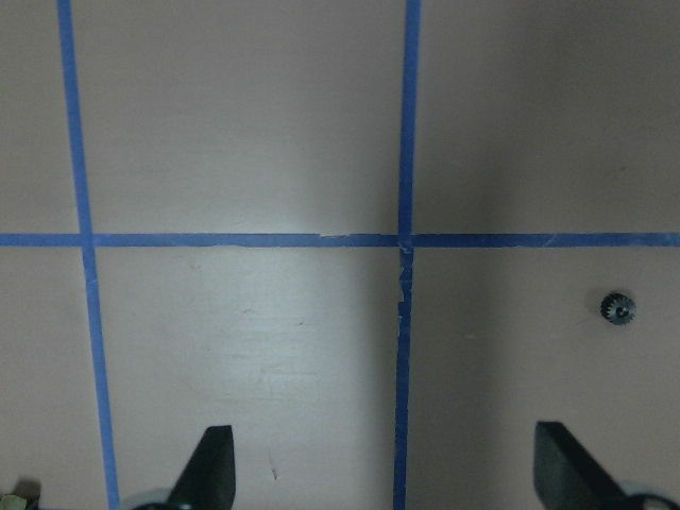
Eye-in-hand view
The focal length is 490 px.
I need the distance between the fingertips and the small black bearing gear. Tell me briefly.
roughly 27.7cm

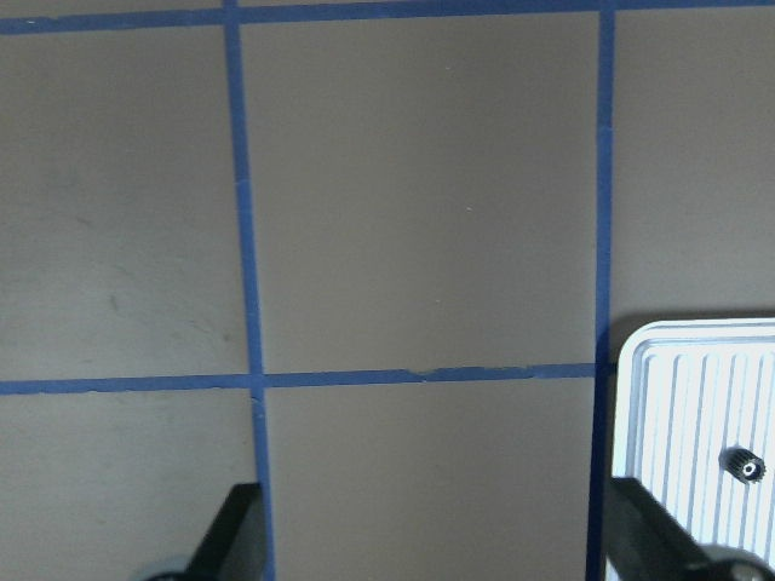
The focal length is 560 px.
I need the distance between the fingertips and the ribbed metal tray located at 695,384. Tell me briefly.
roughly 31.0cm

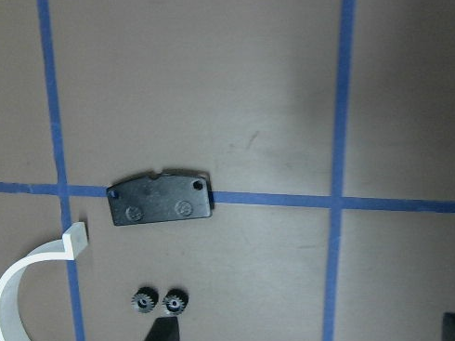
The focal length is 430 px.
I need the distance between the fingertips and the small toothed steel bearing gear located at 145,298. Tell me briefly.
roughly 27.2cm

